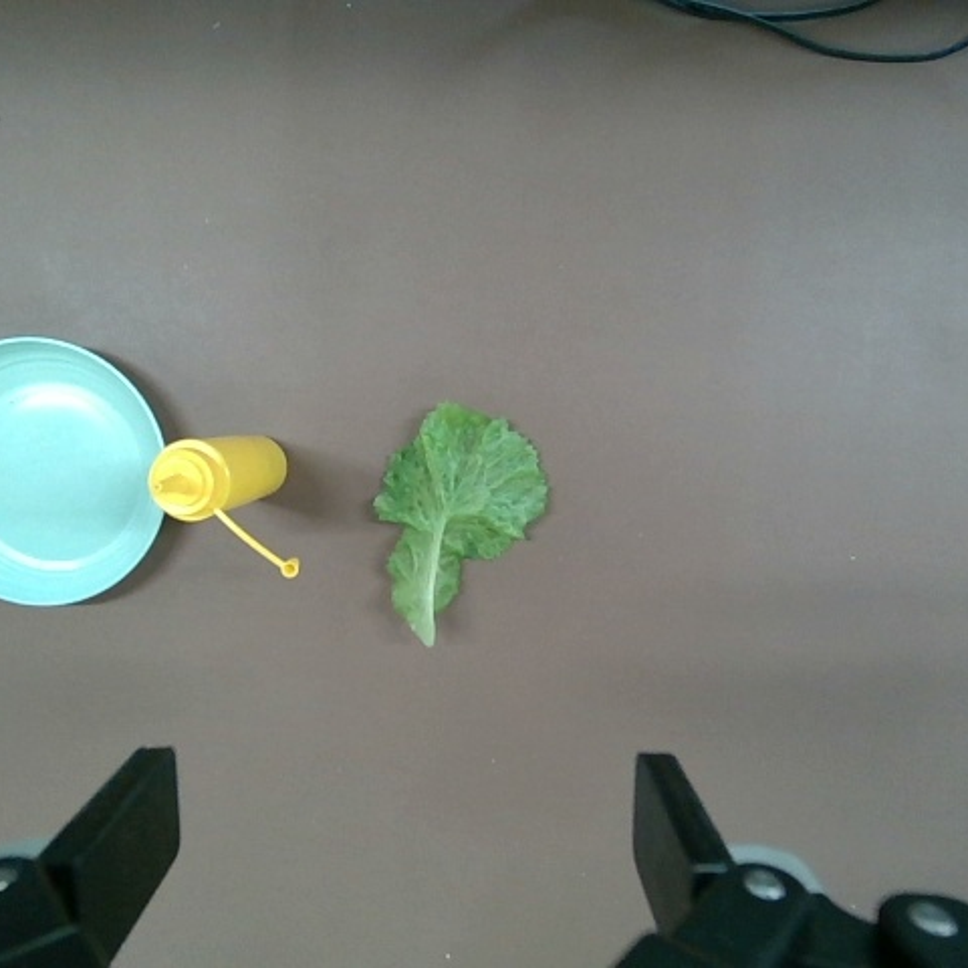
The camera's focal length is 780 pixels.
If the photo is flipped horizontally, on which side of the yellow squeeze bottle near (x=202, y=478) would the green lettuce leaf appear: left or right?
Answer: left
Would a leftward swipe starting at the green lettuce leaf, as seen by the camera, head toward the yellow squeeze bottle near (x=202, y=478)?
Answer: yes
